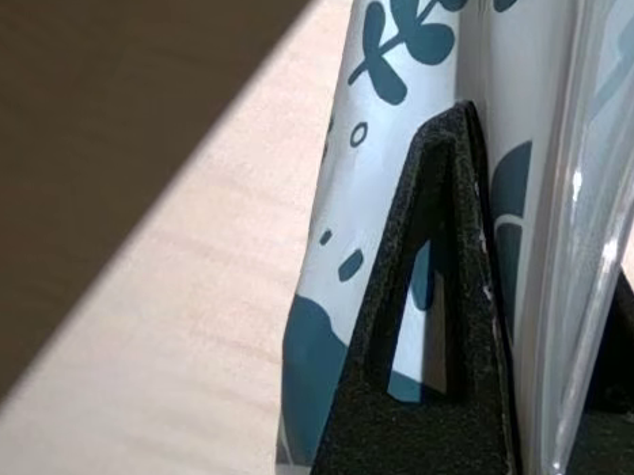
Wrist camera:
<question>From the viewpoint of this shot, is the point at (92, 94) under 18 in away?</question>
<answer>Yes.</answer>
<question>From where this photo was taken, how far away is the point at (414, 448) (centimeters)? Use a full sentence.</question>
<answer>Relative to the camera, the point at (414, 448) sits at a depth of 7.8 cm.</answer>
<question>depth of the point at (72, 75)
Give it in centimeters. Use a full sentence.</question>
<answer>The distance between the lens and the point at (72, 75) is 30.5 cm.</answer>
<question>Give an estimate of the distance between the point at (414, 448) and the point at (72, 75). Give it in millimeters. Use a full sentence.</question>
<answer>As the crow flies, the point at (414, 448) to the point at (72, 75) is 255 mm.</answer>
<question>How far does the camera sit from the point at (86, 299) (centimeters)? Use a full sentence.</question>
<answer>Measured from the camera, the point at (86, 299) is 26.7 cm away.</answer>
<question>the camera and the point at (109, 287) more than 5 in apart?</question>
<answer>Yes.</answer>
